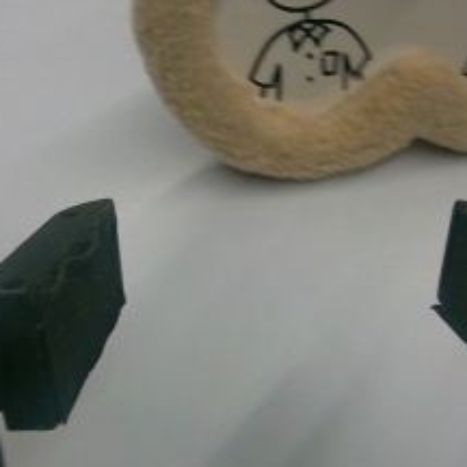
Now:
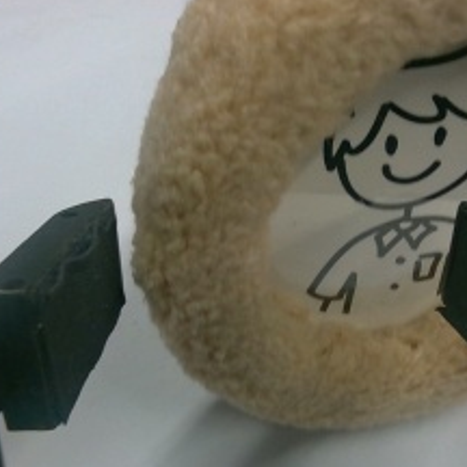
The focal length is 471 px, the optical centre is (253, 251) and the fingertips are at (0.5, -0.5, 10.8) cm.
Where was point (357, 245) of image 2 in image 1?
[276, 40]
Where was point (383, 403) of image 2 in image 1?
[320, 173]
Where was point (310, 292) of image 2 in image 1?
[251, 79]
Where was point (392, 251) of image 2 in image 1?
[302, 48]
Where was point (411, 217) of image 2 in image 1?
[311, 19]
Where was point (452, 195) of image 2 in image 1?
[337, 3]
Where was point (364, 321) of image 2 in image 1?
[294, 107]
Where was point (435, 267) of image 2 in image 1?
[336, 64]
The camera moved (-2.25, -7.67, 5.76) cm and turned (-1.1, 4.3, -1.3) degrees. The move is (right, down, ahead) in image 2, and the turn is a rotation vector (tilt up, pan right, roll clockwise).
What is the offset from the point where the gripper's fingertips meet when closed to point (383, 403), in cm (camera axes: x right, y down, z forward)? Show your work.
In image 1: (320, 173)
Lens distortion: small
Corrected for the turn = (320, 173) rotated by (1.1, -4.3, 1.3) degrees = (286, 165)
Shift in y = 165 - 403 = -238 px
Pixels from centre = 165 - 251 = -86 px
Depth = (focal length * move down - pixels from centre * move ahead) / shift = (471 * (-7.67) - (-86) * 5.76) / (-238) = (-3612.57 - (-495.36)) / (-238) = -3117.21 / (-238) = 13.1 cm
Right of the camera = (x - centre x) * depth / focal length = (383 - 253) * 13.1 / 471 = 3.6 cm
Down from the camera = (y - centre y) * depth / focal length = (403 - 251) * 13.1 / 471 = 4.2 cm
Offset = (right, down, depth) - fingertips = (3.6, 4.2, 13.1) - (0.5, -0.5, 10.8) = (3.1, 4.7, 2.3) cm
Between the fingers? no
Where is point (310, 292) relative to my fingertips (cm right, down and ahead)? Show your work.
In image 1: (251, 79)
Lens distortion: small
Corrected for the turn = (251, 79) rotated by (1.1, -4.3, 1.3) degrees = (219, 68)
Shift in y = 68 - 292 = -224 px
Pixels from centre = 68 - 251 = -183 px
Depth = (focal length * move down - pixels from centre * move ahead) / shift = (471 * (-7.67) - (-183) * 5.76) / (-224) = (-3612.57 - (-1054.08)) / (-224) = -2558.49 / (-224) = 11.4 cm
Right of the camera = (x - centre x) * depth / focal length = (310 - 253) * 11.4 / 471 = 1.4 cm
Down from the camera = (y - centre y) * depth / focal length = (292 - 251) * 11.4 / 471 = 1.0 cm
Offset = (right, down, depth) - fingertips = (1.4, 1.0, 11.4) - (0.5, -0.5, 10.8) = (0.9, 1.5, 0.6) cm
Between the fingers? maybe
